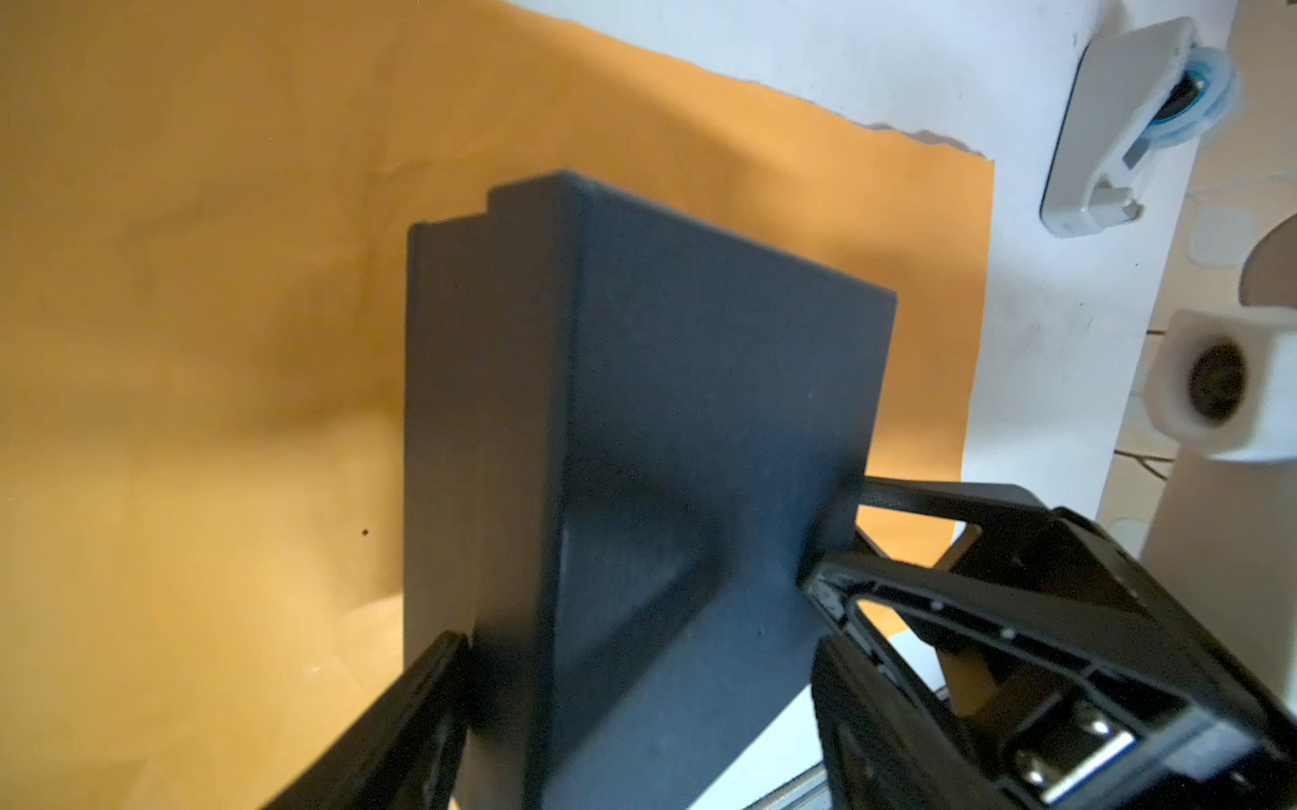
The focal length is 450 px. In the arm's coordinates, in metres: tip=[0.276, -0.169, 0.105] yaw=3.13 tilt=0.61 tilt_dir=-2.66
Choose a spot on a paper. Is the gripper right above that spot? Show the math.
Paper: pixel (232, 144)
Where the gripper would land: (640, 659)
Offset right in the image ≈ -0.067 m
Offset up in the image ≈ 0.108 m
Image right, in the arm's axes = (cos(yaw), sin(yaw)) = (cos(3.13), sin(3.13)) = (-1.000, 0.012)
Image up, in the arm's axes = (-sin(yaw), cos(yaw)) = (-0.012, -1.000)
Move = offset right × image right + offset up × image up = -0.067 × (-1.000, 0.012) + 0.108 × (-0.012, -1.000) = (0.066, -0.109) m
Target = tip + move = (0.276, -0.169) + (0.066, -0.109) = (0.342, -0.278) m
Distance to move = √(0.066² + (-0.109)²) = 0.127 m
Lined up (within 0.02 m)? 0.127 ≥ 0.02, so no
